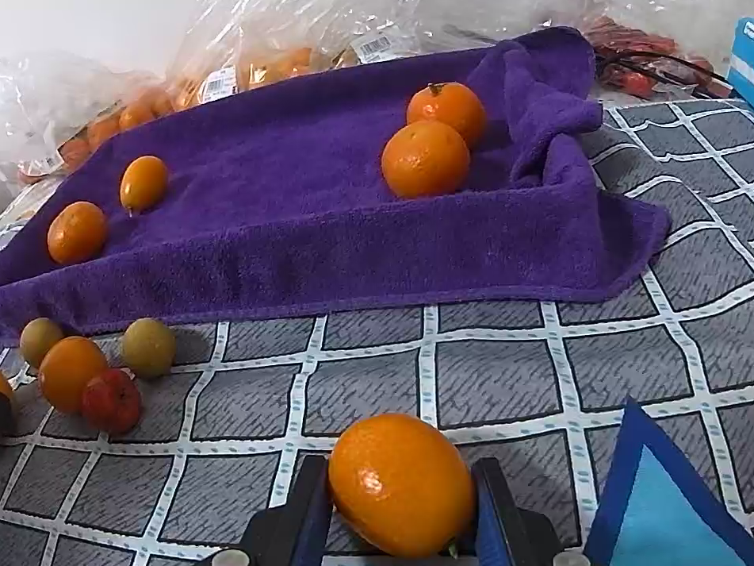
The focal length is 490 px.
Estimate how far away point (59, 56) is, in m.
0.330
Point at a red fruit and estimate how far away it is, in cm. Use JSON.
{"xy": [112, 400], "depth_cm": 15.5}
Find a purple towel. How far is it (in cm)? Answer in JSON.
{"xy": [270, 238], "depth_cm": 16.9}
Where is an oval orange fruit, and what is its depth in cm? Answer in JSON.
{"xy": [402, 486], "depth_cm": 10.1}
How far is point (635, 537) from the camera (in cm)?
10.8
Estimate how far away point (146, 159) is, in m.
0.273
